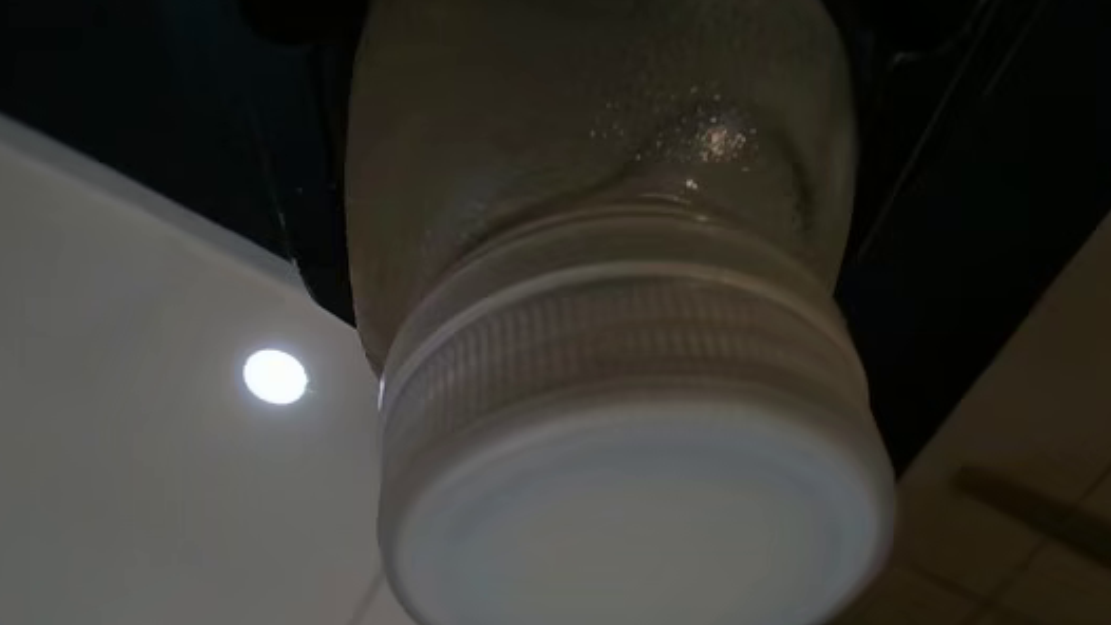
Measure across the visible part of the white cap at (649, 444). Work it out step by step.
True span ≈ 3.7 cm
Edges: (385, 444), (879, 444)
Apparent span = 879 - 385 = 494 px
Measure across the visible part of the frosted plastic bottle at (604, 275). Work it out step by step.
True span ≈ 4.1 cm
Edges: (357, 302), (840, 251)
Apparent span = √((840 - 357)² + (302 - 251)²) = 486 px
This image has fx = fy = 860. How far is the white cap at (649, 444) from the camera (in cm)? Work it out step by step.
Depth = focal length × true span / apparent span = 860 × 3.7 / 494 = 6.4 cm
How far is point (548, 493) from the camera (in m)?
0.062
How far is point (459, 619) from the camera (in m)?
0.073
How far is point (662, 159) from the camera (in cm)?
6.3
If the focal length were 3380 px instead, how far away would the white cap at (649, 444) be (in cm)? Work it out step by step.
Depth = focal length × true span / apparent span = 3380 × 3.7 / 494 = 25.3 cm
